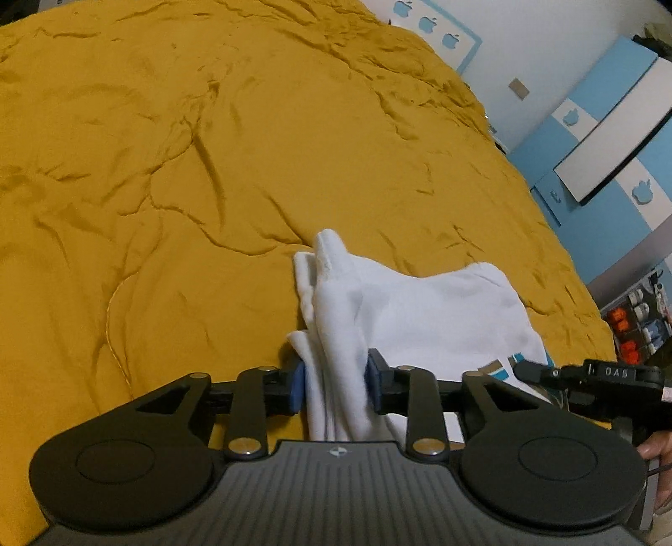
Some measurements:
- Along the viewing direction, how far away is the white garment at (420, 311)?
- 20.3 cm
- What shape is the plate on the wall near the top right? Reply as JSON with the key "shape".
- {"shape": "square"}
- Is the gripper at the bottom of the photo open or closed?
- The gripper is open, with a gap between its two jaws.
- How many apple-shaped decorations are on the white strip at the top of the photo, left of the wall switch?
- There are three apple-shaped decorations on it.
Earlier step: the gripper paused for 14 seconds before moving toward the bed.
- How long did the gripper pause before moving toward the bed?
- 14 seconds
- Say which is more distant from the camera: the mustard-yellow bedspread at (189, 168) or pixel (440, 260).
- pixel (440, 260)
